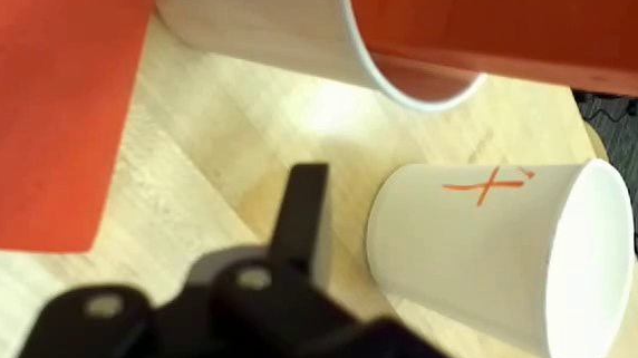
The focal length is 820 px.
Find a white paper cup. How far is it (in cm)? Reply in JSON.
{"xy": [498, 241], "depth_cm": 30.0}
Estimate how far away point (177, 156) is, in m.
0.265
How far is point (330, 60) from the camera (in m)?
0.205
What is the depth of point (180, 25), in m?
0.252
